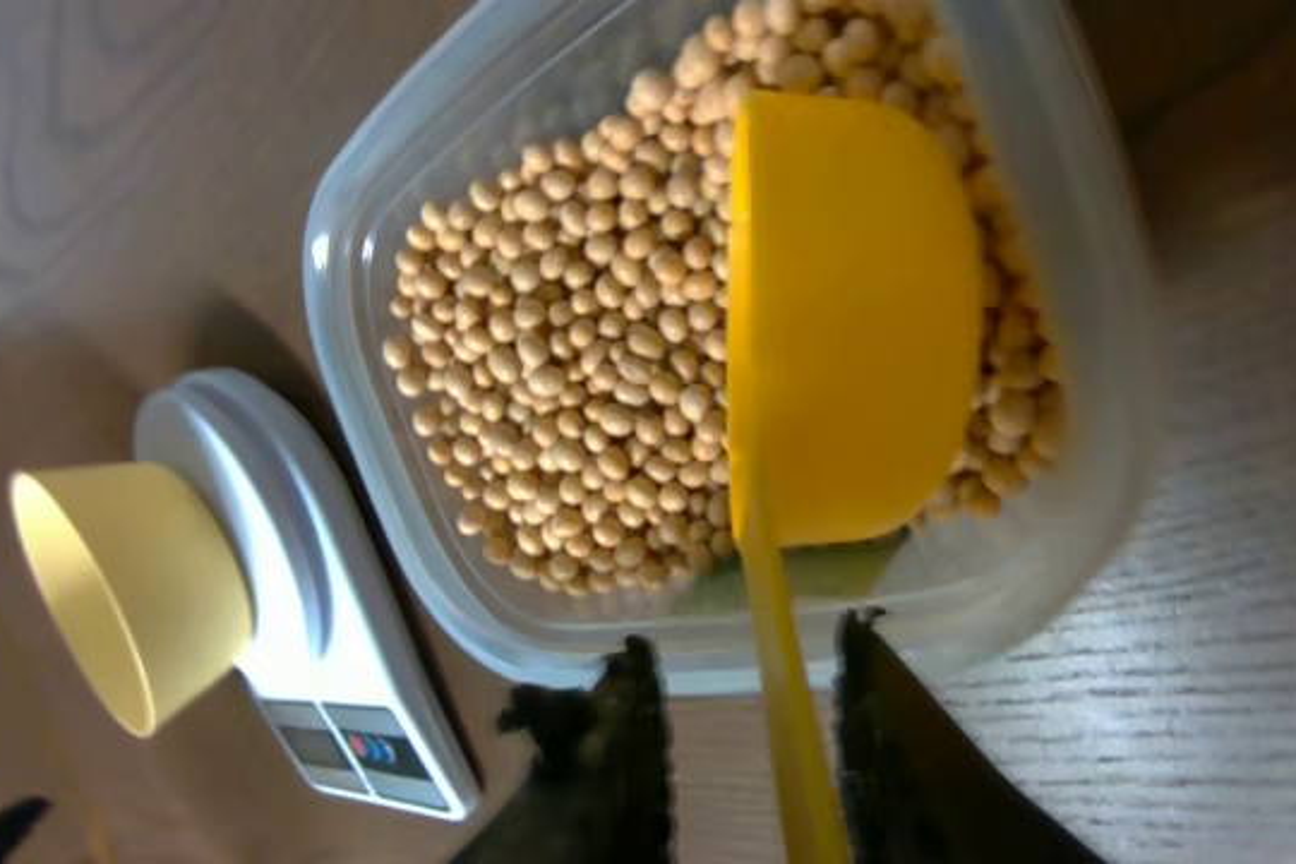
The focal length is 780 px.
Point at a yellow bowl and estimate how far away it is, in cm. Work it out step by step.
Position in the image: (133, 560)
Opposite edges: (84, 469), (197, 694)
Size in pixels = sqrt((197 - 84)^2 + (694 - 469)^2) = 252 px
Physical size ≈ 10.1 cm
Distance from the camera = focal length * physical size / size in pixels = 780 * 10.1 / 252 = 31.3 cm
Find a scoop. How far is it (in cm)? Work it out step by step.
Position in the image: (858, 272)
Opposite edges: (732, 475), (939, 482)
Size in pixels = sqrt((939 - 732)^2 + (482 - 475)^2) = 207 px
Physical size ≈ 2.9 cm
Distance from the camera = focal length * physical size / size in pixels = 780 * 2.9 / 207 = 10.9 cm
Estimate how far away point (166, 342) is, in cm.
40.0
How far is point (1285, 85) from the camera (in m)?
0.13
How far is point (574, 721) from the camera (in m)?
0.08
